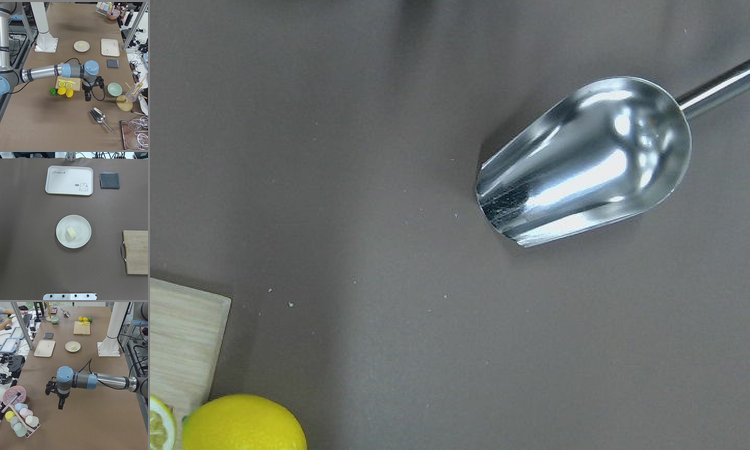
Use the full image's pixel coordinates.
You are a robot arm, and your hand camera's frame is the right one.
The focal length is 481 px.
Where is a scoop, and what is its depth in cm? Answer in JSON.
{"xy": [584, 165], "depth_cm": 34.4}
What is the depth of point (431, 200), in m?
0.37
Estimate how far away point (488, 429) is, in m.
0.38
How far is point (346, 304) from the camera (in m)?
0.37
